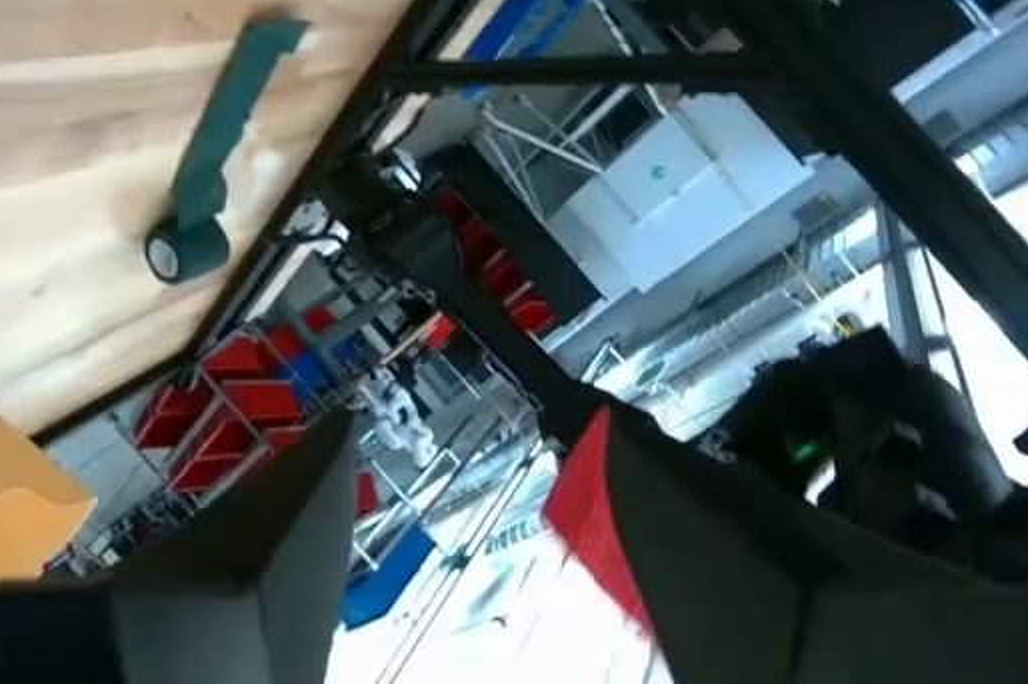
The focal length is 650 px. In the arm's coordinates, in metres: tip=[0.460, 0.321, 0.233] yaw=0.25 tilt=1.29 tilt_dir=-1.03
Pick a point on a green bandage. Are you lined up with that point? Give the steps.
Green bandage: pixel (213, 153)
Spot straight below the gripper: above the image
Error right in the image: about 0.000 m
Error up in the image: about -0.354 m
Image right, in the arm's axes = (cos(yaw), sin(yaw)) = (cos(0.25), sin(0.25)) = (0.969, 0.247)
Image up, in the arm's axes = (-sin(yaw), cos(yaw)) = (-0.247, 0.969)
Move = error right * image right + error up * image up = 0.000 * (0.969, 0.247) + (-0.354) * (-0.247, 0.969) = (0.087, -0.343) m
New position = tip + move = (0.460, 0.321) + (0.087, -0.343) = (0.547, -0.022) m
Distance to move = sqrt(0.087^2 + (-0.343)^2) = 0.354 m
Lined up (within 0.02 m)? 0.354 >= 0.02, so no
